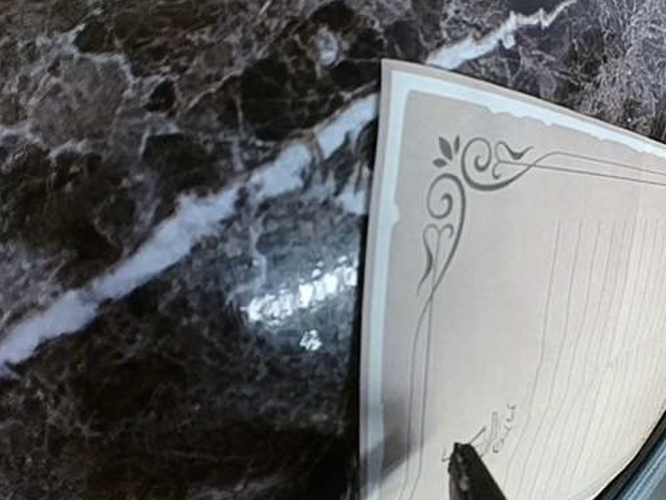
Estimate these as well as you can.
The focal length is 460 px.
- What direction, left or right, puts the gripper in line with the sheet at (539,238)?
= right
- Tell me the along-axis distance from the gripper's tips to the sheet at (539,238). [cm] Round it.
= 5
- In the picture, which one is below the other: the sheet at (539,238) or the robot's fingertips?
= the robot's fingertips
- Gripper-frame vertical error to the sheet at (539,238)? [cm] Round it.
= up by 3
